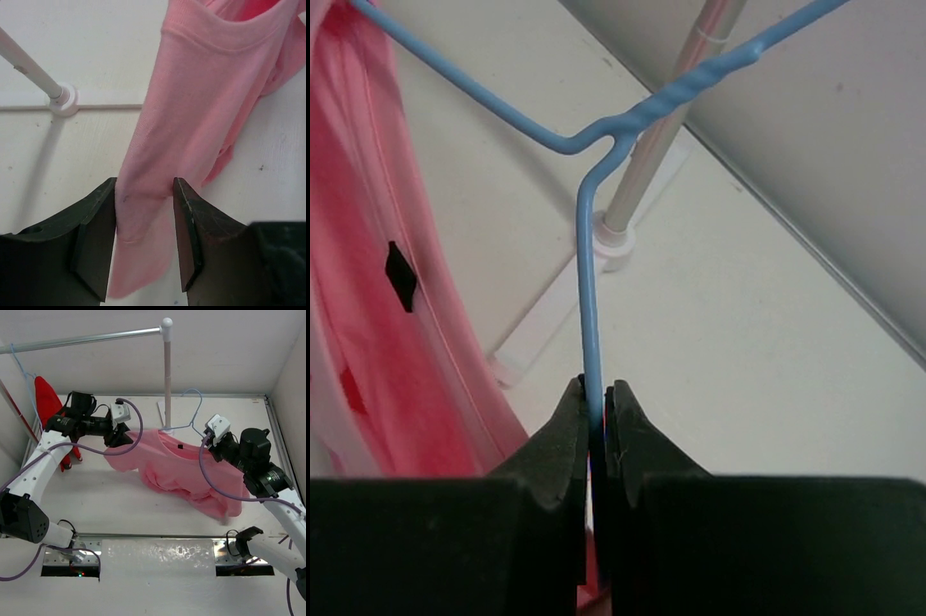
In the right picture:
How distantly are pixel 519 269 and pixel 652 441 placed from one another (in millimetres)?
403

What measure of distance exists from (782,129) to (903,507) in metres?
0.666

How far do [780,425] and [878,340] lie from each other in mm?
198

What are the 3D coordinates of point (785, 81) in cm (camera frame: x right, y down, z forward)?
(19.6, -26.5, 59.5)

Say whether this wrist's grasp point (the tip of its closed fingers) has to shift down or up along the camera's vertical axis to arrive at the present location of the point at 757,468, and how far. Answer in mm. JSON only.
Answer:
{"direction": "down", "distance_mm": 129}

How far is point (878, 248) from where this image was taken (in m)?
0.637

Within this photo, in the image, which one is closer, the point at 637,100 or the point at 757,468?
the point at 757,468

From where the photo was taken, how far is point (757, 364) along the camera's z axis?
533 mm

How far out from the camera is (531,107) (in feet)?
1.860

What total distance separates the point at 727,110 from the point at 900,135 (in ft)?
0.685

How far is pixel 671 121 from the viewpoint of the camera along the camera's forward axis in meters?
0.361

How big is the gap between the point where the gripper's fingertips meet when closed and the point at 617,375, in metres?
0.325

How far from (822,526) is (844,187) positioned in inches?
26.16

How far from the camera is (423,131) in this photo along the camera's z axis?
50.4cm

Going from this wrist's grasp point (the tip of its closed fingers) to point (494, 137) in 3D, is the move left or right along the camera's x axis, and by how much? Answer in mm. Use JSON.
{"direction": "left", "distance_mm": 125}

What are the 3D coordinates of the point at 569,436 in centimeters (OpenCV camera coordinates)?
(-0.9, 2.5, 9.7)

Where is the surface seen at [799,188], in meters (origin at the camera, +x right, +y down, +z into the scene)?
(0.235, -0.154, 0.659)

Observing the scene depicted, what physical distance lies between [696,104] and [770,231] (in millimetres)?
207

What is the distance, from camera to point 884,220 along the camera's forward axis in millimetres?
613

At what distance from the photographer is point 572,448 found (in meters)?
0.091

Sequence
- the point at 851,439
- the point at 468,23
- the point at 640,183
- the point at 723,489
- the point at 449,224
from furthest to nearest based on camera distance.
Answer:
the point at 468,23, the point at 851,439, the point at 449,224, the point at 640,183, the point at 723,489

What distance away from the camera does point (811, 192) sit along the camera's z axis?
25.65 inches

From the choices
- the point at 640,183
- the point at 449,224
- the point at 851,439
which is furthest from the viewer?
the point at 851,439

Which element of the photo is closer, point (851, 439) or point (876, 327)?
point (851, 439)

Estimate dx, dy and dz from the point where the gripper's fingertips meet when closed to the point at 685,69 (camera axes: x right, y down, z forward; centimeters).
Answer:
(4.9, -17.7, 17.4)

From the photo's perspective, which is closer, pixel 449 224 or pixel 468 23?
pixel 449 224

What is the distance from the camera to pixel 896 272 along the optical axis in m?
0.642
